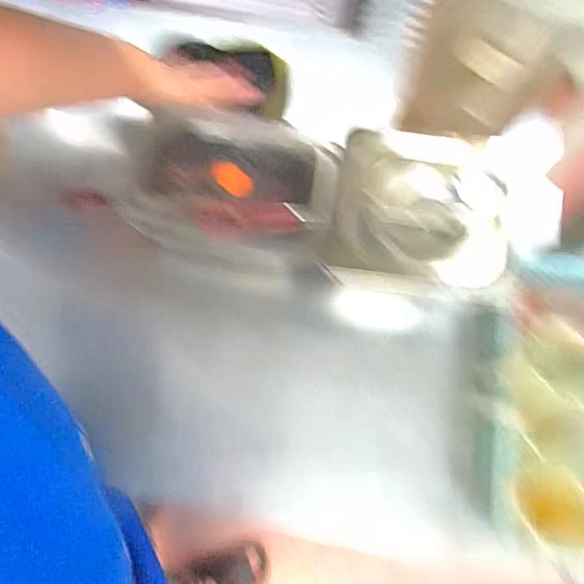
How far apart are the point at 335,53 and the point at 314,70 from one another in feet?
0.303

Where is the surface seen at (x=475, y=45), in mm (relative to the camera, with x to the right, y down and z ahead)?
(147, -199, 396)

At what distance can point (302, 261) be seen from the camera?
0.428 m

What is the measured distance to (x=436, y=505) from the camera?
31.88 inches

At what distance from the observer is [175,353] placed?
877 mm

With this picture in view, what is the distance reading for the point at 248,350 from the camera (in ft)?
2.900

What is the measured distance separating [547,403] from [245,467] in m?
0.601

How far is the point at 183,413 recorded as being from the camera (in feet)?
2.922

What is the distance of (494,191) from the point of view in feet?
1.540

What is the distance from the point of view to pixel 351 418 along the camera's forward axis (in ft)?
2.846

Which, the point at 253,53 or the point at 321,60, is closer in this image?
the point at 253,53

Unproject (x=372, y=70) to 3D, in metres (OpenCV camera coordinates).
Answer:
(0.274, -0.768, 1.663)

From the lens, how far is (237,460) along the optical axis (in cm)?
88.7

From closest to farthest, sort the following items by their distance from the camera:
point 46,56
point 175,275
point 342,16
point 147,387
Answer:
point 46,56 < point 175,275 < point 147,387 < point 342,16

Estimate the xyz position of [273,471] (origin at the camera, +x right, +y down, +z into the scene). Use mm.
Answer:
(-39, 362, 886)

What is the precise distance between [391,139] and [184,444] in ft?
2.304

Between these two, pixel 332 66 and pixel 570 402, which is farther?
pixel 332 66

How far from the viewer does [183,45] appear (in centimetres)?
57.7

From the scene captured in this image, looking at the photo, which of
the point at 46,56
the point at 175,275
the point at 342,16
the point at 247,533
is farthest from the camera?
the point at 342,16

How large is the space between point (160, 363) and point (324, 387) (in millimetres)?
327

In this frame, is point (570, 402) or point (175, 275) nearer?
point (570, 402)

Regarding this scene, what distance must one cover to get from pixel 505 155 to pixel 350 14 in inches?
53.24

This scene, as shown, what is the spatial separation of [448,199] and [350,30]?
1391 millimetres
